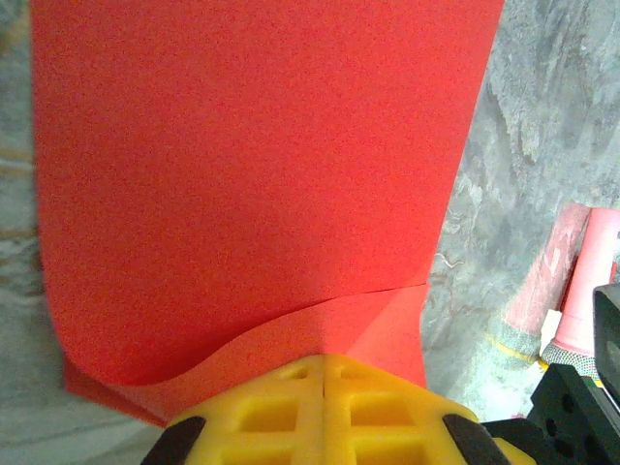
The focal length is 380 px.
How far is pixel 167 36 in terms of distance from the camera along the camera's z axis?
0.048m

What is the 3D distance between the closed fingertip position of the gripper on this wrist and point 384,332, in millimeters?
27

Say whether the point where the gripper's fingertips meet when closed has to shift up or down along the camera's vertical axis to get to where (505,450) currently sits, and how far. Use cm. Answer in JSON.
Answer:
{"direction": "down", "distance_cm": 3.7}

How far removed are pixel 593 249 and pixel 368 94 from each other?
1.177ft

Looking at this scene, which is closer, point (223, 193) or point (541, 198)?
point (223, 193)

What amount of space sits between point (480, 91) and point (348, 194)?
6.6 cm

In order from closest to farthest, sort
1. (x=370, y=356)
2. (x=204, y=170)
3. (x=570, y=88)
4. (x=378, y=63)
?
(x=204, y=170) < (x=378, y=63) < (x=370, y=356) < (x=570, y=88)

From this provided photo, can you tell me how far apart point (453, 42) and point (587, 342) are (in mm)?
349

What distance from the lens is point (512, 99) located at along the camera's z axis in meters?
0.138

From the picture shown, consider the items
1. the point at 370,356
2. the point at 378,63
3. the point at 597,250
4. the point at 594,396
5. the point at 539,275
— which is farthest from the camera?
the point at 597,250

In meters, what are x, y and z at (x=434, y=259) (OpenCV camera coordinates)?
(0.040, 0.009, 0.127)

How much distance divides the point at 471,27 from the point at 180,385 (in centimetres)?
11.0

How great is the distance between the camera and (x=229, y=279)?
6.7 cm

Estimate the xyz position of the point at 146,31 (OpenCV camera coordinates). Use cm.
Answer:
(-2.1, -2.5, 4.6)

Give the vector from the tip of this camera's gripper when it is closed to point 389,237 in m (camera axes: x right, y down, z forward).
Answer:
(0.018, -0.034, 0.007)

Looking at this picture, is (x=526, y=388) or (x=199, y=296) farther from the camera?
(x=526, y=388)

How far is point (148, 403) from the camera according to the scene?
6.1cm

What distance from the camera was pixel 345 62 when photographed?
0.071 meters

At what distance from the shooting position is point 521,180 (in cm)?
17.2

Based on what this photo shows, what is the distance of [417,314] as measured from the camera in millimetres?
124

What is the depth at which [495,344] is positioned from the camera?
223mm

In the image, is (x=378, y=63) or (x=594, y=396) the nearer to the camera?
(x=378, y=63)

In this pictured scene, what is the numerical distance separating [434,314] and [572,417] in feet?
0.204

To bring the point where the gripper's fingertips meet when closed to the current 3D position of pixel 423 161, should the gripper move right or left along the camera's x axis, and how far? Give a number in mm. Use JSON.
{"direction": "right", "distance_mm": 28}

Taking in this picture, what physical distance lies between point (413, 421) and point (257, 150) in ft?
0.169

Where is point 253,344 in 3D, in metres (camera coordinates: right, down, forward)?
(-0.012, 0.022, 0.074)

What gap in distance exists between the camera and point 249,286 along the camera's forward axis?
70mm
